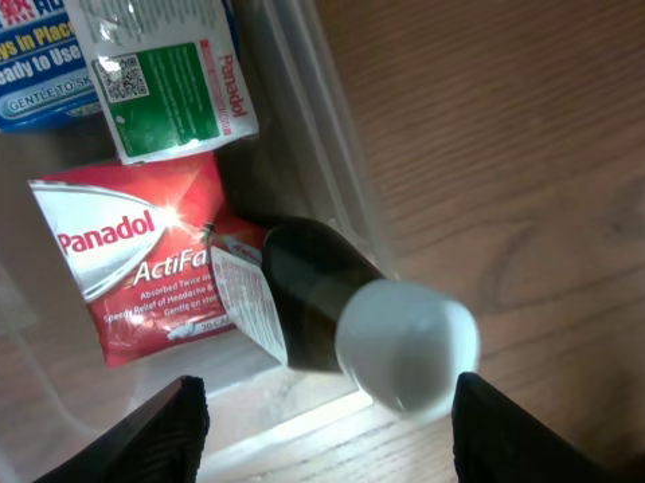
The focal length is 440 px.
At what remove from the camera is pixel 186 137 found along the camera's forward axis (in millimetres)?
162

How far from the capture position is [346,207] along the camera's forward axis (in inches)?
9.03

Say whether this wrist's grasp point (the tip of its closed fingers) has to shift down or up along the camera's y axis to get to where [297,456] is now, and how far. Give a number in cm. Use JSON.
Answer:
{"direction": "down", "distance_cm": 9.2}

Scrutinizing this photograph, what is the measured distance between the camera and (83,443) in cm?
23.0

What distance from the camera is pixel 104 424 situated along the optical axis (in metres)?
0.230

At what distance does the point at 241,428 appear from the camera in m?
0.244

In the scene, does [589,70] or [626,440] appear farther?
[626,440]

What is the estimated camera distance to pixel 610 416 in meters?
0.287

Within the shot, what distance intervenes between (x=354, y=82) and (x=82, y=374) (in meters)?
0.204

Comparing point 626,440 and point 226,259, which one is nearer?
point 226,259

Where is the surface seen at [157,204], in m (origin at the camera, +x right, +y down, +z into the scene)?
(-0.067, -0.015, 0.178)

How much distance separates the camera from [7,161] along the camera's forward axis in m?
0.199

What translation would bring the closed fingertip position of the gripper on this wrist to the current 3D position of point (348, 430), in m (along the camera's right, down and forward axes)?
(0.017, 0.077, 0.161)

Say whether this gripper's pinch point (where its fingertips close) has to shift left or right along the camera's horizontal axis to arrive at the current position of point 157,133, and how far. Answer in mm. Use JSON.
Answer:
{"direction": "left", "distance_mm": 59}

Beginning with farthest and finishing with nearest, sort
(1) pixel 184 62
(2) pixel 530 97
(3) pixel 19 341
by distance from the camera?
(2) pixel 530 97 > (3) pixel 19 341 > (1) pixel 184 62

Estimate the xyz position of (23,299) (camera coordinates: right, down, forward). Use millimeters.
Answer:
(-147, 29, 211)

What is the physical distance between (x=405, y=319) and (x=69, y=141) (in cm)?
18.3

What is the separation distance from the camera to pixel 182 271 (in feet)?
0.613

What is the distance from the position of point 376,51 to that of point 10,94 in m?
0.162

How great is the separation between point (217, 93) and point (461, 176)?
0.140 meters

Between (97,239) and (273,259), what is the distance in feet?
0.279

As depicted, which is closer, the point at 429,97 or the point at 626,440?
the point at 429,97

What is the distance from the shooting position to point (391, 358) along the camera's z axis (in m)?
0.099

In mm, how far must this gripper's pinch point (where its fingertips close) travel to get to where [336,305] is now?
27

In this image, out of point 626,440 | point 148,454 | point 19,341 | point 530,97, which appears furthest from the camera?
point 626,440

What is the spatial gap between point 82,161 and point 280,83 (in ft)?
0.331

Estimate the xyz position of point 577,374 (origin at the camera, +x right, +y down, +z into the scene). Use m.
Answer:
(0.161, 0.085, 0.275)
